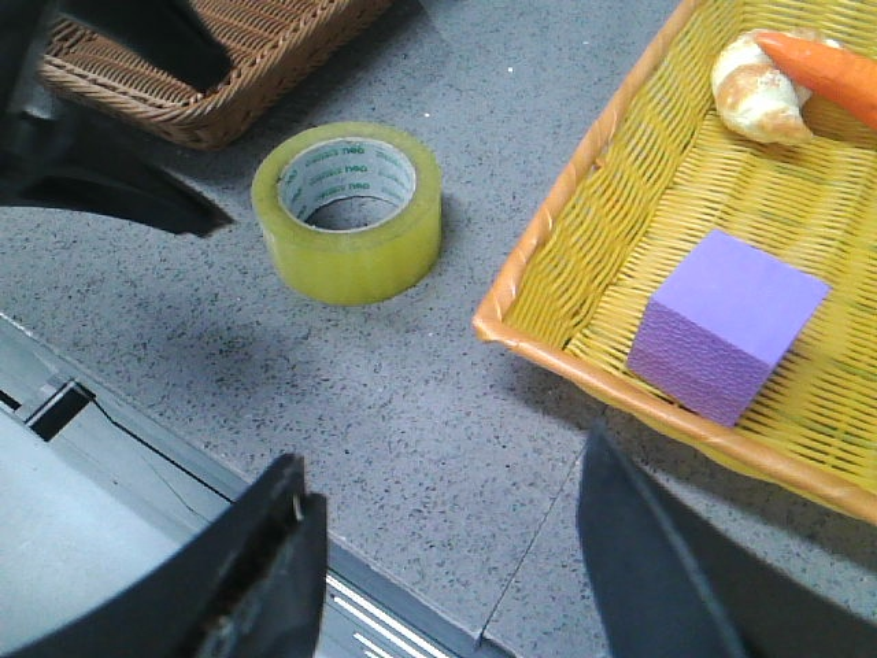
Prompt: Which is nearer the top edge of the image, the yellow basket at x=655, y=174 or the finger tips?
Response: the yellow basket at x=655, y=174

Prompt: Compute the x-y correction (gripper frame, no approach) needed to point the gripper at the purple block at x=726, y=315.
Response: right: 127 mm / down: 37 mm

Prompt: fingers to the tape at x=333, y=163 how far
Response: 345 mm

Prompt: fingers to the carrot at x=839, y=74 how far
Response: 421 mm

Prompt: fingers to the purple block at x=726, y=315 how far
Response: 229 mm

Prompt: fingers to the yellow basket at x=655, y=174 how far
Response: 363 mm

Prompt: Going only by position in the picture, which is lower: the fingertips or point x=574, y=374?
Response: the fingertips

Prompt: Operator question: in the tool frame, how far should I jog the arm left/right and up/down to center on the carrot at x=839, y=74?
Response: right: 240 mm / up: 62 mm

